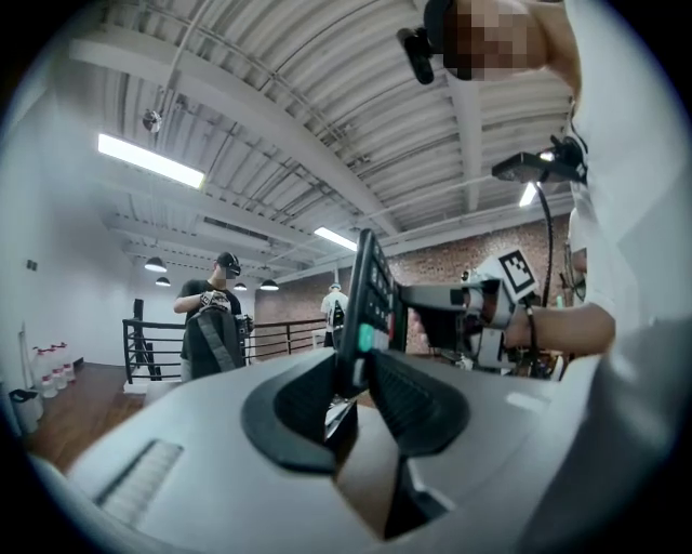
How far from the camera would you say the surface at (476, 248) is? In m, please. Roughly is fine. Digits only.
2.78

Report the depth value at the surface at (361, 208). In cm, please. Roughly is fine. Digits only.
236

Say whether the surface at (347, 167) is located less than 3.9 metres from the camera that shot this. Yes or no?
yes

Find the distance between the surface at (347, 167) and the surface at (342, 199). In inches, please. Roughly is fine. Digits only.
27

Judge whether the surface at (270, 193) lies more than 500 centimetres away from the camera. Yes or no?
no

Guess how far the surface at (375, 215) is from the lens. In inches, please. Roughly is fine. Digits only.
102

